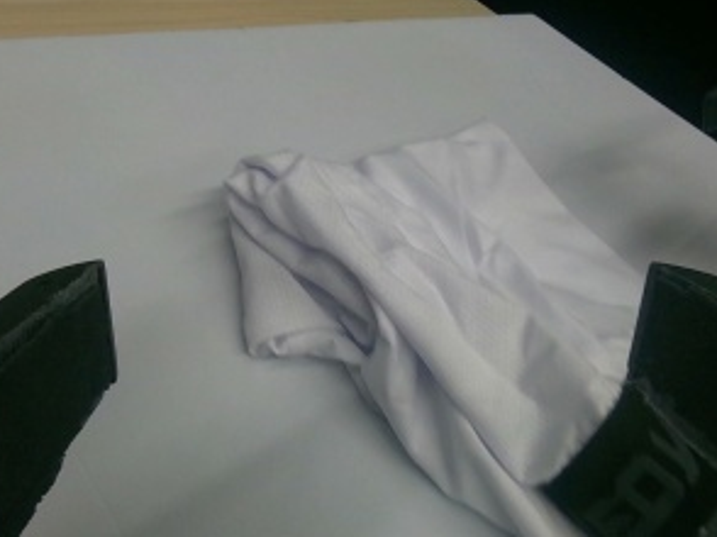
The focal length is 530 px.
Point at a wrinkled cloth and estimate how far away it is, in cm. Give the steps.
Position in the image: (430, 277)
Opposite edges: (255, 156), (608, 406)
Size in the image = √((608 - 255)² + (406 - 156)²) = 433 px
True size ≈ 15.6 cm
Depth = focal length · true size / size in the image = 530 · 15.6 / 433 = 19.1 cm
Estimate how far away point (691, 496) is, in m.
0.153
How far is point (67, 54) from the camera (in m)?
0.279
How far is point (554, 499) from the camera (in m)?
0.170
